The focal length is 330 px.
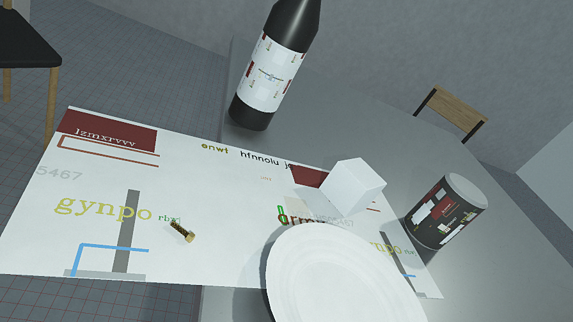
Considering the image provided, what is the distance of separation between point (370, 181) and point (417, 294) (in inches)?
6.29

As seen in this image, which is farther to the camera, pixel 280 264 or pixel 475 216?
pixel 475 216

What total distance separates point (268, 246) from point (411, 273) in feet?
0.72

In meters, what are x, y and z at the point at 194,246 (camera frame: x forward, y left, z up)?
(0.338, 0.093, -0.087)

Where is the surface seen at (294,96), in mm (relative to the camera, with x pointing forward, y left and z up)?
(770, -18, 150)

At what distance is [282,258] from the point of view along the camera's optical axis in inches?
14.09

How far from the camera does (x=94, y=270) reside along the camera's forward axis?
277 mm

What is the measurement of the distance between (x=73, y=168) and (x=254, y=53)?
0.30 metres

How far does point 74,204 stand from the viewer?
314 mm

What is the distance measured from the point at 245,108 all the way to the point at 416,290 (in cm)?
36.6

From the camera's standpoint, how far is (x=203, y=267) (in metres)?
0.33

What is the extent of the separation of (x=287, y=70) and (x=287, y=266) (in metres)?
0.29

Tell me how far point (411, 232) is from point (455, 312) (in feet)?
0.42

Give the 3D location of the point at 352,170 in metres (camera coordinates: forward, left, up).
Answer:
(0.483, -0.095, -0.014)

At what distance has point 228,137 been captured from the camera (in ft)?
1.70

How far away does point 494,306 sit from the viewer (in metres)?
0.50

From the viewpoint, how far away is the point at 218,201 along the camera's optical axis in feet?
1.32

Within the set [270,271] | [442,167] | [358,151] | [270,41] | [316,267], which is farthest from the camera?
[442,167]

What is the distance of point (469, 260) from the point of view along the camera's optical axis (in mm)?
566

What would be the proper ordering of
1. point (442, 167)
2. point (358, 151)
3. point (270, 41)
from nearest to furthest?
point (270, 41) < point (358, 151) < point (442, 167)

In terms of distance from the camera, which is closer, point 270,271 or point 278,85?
point 270,271

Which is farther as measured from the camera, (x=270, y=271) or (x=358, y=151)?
(x=358, y=151)

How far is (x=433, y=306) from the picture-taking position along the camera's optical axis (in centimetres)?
43.6
